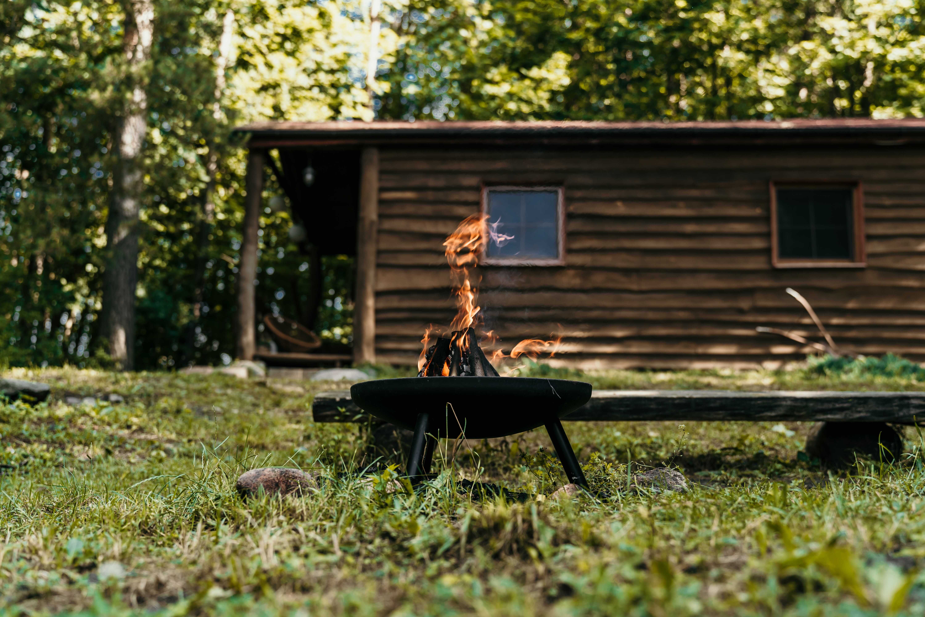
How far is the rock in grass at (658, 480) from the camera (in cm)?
289.3
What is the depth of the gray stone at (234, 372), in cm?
793.8
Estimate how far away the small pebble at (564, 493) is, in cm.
273.0
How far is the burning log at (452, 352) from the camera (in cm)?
311.5
